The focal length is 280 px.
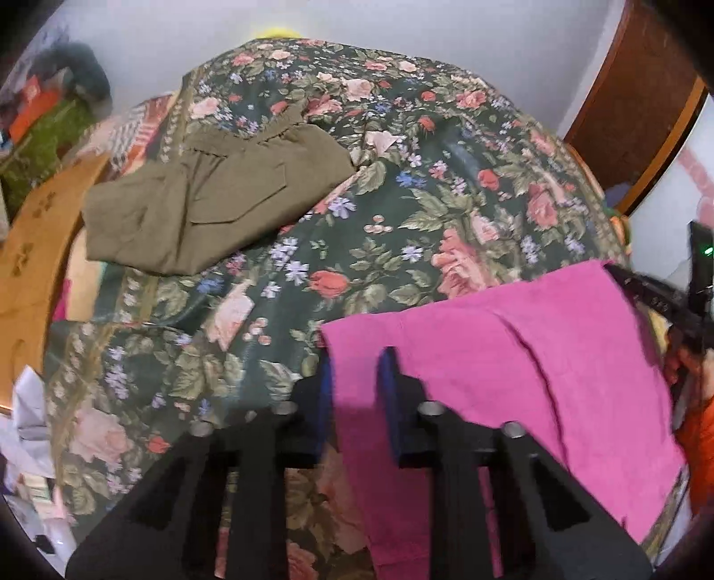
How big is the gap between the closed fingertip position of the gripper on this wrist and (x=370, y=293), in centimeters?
4.0

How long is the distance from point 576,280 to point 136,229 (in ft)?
1.42

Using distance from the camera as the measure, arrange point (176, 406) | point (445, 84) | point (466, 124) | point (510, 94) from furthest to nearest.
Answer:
point (510, 94) → point (445, 84) → point (466, 124) → point (176, 406)

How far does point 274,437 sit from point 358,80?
1.617 feet

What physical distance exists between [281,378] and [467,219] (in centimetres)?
17.7

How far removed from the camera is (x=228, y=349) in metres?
0.13

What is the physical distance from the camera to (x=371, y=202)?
190 millimetres

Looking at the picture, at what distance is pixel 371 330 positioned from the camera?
0.12m

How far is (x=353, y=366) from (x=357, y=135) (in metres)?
0.24

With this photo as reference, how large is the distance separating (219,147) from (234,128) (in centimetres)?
7.0

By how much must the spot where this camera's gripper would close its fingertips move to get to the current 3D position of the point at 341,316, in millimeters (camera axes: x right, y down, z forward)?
(-9, -19, 17)

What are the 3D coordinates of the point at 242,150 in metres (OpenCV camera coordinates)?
(-0.146, -0.171, 0.291)

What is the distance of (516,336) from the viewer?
12.7 centimetres

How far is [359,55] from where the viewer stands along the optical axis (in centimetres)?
43.7

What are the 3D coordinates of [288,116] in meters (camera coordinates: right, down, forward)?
(-0.088, -0.214, 0.289)

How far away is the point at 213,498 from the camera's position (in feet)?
0.16

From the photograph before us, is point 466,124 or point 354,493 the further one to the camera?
point 466,124

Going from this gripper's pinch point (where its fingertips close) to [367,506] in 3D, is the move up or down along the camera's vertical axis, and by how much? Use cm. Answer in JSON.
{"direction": "down", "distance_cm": 4.9}

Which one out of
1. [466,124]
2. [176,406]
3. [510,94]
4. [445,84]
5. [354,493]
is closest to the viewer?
[354,493]

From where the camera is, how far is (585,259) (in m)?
0.22

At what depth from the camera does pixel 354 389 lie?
0.10 m

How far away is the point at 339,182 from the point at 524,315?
0.17 meters

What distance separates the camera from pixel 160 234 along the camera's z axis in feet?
0.74

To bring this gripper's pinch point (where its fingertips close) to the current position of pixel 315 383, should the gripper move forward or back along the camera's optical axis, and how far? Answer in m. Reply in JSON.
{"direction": "back", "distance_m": 0.037}

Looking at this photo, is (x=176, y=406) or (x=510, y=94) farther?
(x=510, y=94)

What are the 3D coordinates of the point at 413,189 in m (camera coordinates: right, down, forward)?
(0.043, -0.076, 0.204)

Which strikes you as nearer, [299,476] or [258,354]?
[299,476]
